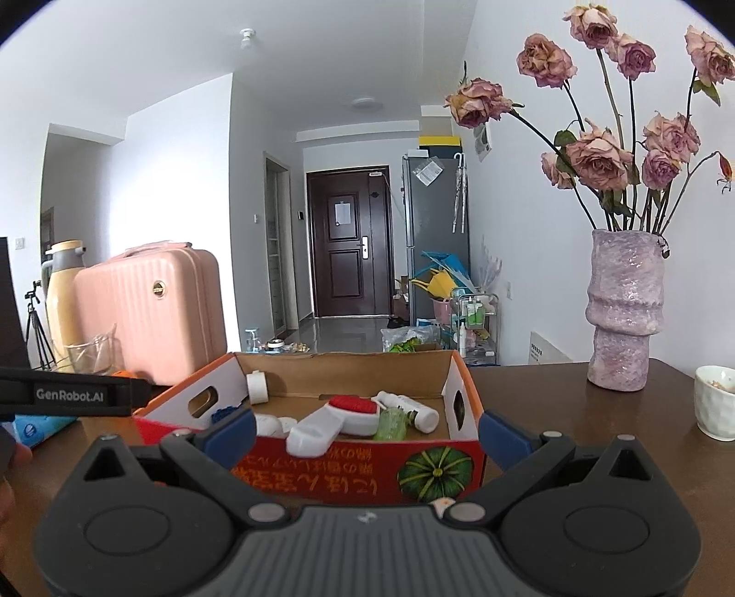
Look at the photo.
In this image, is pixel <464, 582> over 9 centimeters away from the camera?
no
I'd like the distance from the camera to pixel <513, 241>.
Seen from the camera, pixel <513, 241> lies at a depth of 162 centimeters.
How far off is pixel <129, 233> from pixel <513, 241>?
The distance of pixel <513, 241> from pixel <129, 233> is about 330 centimeters.
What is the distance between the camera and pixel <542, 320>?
Measured from the camera, pixel <542, 320> is 127 centimeters away.
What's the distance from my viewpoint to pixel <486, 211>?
The z-distance from the camera to pixel <486, 211> is 214 centimeters.
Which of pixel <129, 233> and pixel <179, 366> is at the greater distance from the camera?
Between pixel <179, 366> and pixel <129, 233>, the one that lies farther from the camera is pixel <129, 233>.
